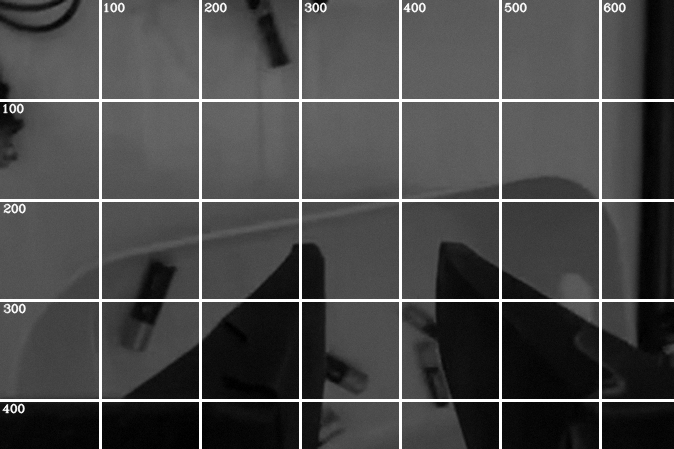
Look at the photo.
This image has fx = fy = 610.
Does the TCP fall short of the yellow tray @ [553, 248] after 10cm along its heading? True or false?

true

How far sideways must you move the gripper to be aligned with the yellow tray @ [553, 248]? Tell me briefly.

Measured left/right from the fingertips, the yellow tray @ [553, 248] sits 11.4cm to the right.

